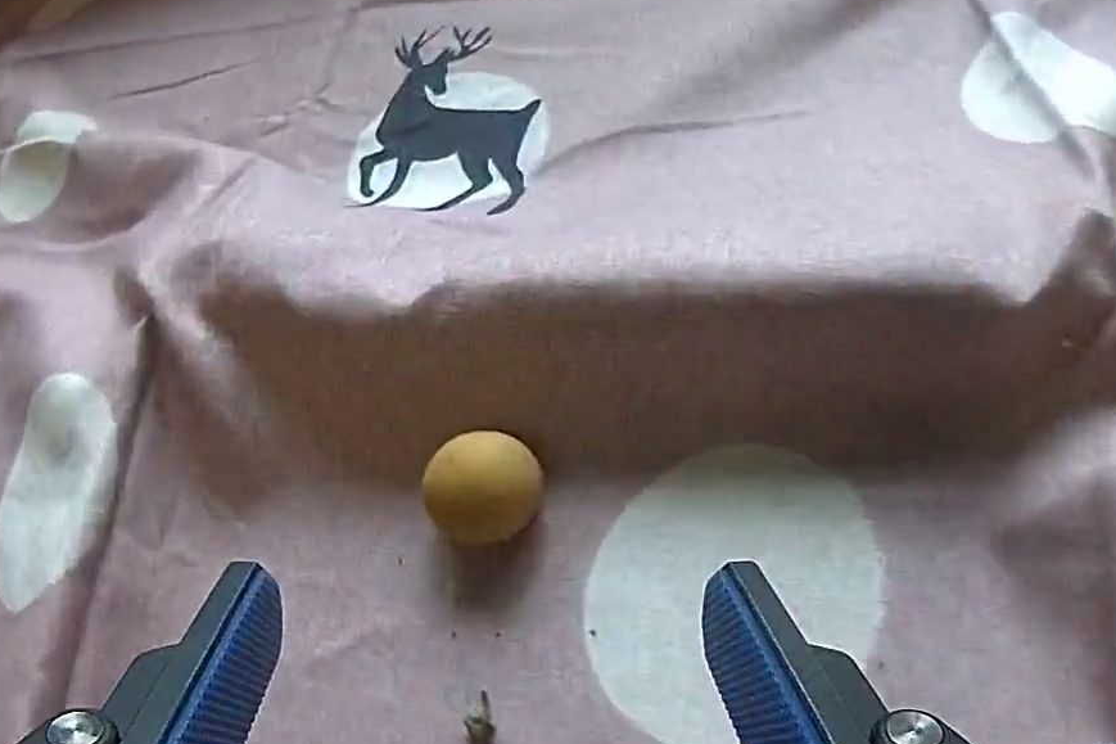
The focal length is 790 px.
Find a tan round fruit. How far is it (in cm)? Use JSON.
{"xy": [479, 487], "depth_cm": 17.1}
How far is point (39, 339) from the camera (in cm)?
22.9
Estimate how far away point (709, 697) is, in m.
0.153
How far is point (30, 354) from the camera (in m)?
0.228
